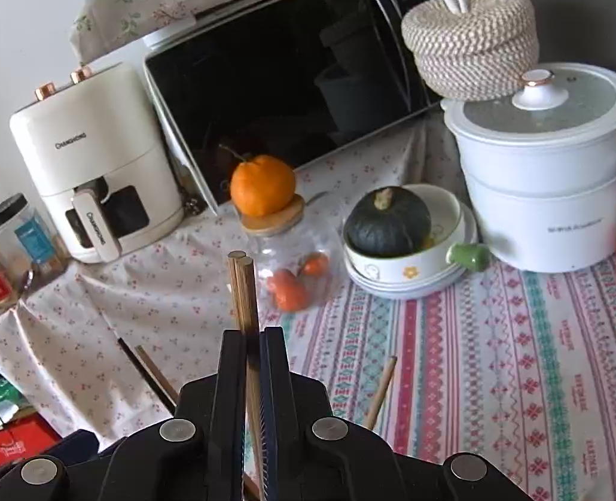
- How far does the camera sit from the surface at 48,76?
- ~0.745 m.
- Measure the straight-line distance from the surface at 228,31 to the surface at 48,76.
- ~0.479 m.
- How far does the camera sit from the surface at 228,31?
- ~0.534 m.
